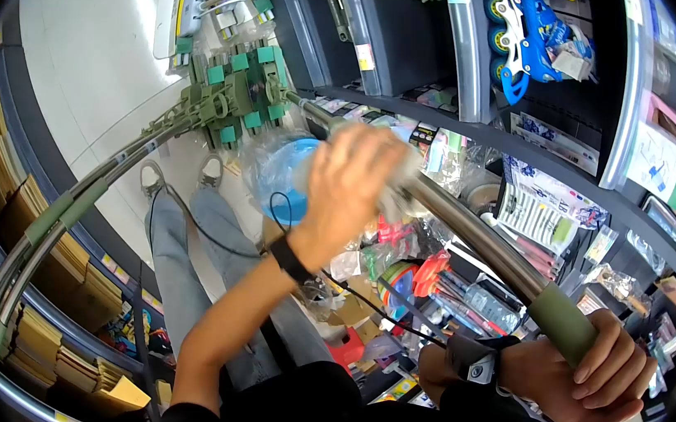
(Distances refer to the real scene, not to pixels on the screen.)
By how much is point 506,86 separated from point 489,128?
9.4 centimetres

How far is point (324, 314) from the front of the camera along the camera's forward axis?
57.34 inches

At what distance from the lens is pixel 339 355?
2.212 metres

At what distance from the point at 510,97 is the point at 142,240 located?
133.3 centimetres

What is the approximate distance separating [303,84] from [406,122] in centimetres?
54.6

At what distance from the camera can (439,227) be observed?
0.942 meters

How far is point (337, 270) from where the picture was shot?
4.381 feet

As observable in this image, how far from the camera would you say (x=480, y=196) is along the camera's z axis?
83.8 centimetres

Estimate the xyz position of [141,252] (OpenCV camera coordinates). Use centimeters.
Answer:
(-86.9, 18.3, 86.4)

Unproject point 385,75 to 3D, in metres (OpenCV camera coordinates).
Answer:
(0.125, -0.358, 0.595)

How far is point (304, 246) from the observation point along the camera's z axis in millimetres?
288

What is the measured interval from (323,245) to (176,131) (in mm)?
531

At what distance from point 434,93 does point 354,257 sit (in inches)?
37.13

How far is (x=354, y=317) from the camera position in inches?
64.46

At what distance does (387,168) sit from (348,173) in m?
0.038

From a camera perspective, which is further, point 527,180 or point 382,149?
point 527,180

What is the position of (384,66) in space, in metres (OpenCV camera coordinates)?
(0.121, -0.377, 0.576)

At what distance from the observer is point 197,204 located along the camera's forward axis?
839 millimetres

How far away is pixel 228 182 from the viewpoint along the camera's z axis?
3.979ft
